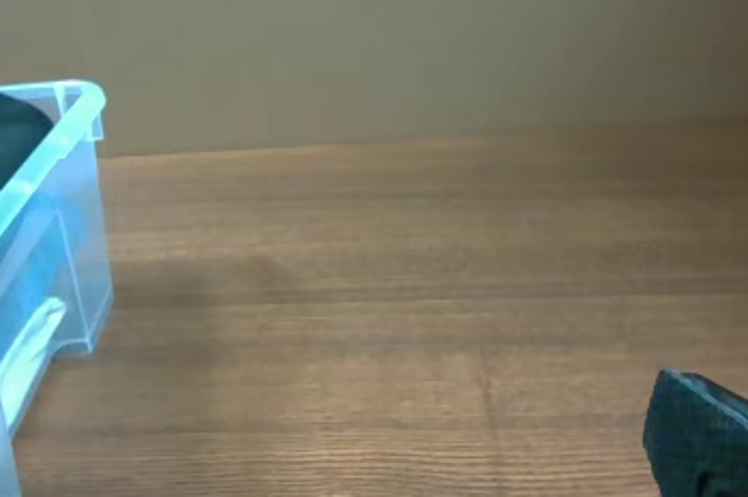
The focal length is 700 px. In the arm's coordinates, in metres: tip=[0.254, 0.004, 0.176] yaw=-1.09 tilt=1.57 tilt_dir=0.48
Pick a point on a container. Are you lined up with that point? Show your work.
Container: at (69, 223)
Where the gripper would land if lowered straight down: below the image
Error right in the image ≈ -0.150 m
Error up in the image ≈ 0.252 m
Image right, in the arm's axes = (cos(yaw), sin(yaw)) = (cos(-1.09), sin(-1.09)) = (0.462, -0.887)
Image up, in the arm's axes = (-sin(yaw), cos(yaw)) = (0.887, 0.462)
Move = error right × image right + error up × image up = -0.150 × (0.462, -0.887) + 0.252 × (0.887, 0.462) = (0.154, 0.249) m
New position = tip + move = (0.254, 0.004) + (0.154, 0.249) = (0.408, 0.253) m
Distance to move = √(0.154² + 0.249²) = 0.293 m
Lined up (within 0.02 m)? 0.293 ≥ 0.02, so no
